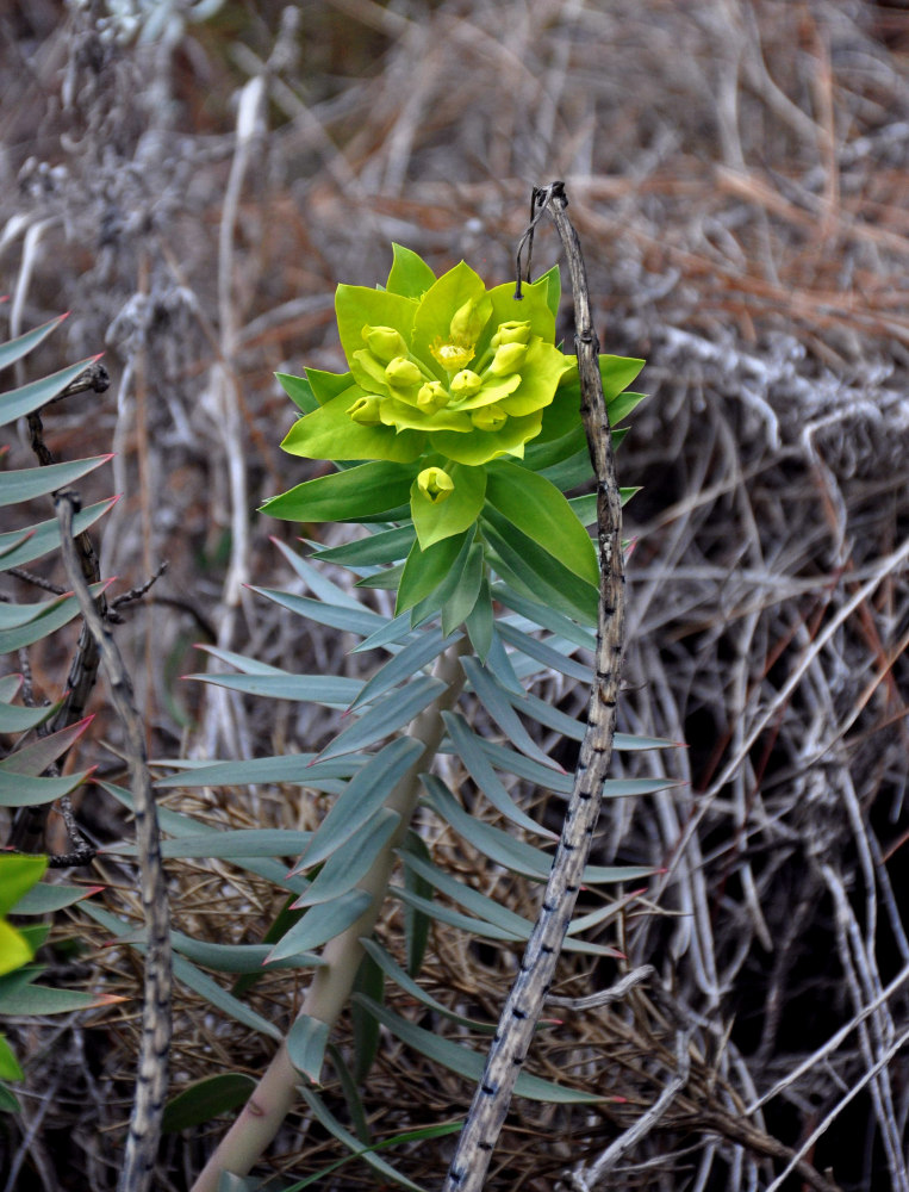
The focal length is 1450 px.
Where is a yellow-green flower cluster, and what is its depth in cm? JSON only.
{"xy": [436, 372], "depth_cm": 32.2}
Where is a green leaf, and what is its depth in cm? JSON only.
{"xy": [473, 1061], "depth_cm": 34.4}
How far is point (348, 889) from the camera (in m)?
0.332
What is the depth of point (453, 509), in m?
0.307
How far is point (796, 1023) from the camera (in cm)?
46.1
